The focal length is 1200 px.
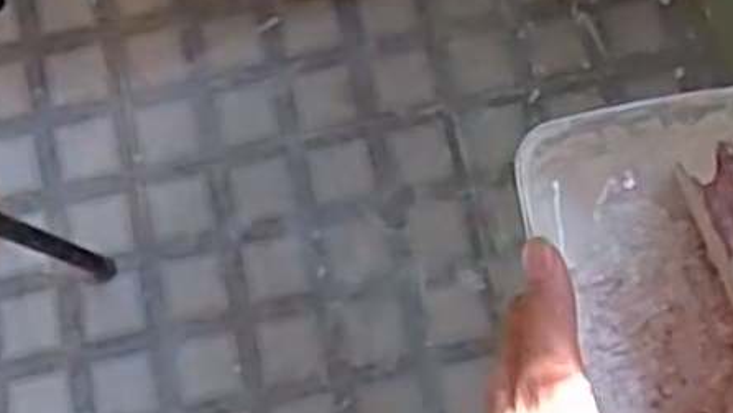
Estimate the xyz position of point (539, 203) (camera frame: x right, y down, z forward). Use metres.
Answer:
(0.067, -0.001, 0.461)

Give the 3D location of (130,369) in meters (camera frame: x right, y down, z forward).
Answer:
(-0.280, 0.195, 1.473)

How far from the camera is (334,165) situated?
1493 mm

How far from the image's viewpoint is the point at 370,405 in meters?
1.417

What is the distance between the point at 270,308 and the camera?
1.462 m

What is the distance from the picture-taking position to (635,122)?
45.8cm

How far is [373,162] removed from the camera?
1487 millimetres

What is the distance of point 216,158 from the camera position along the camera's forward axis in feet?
4.913

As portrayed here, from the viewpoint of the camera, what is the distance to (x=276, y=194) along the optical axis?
1.486 metres

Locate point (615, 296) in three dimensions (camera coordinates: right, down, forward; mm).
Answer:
(97, 35, 462)

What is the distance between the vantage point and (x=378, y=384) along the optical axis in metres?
1.423

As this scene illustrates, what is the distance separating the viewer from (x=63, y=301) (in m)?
1.488
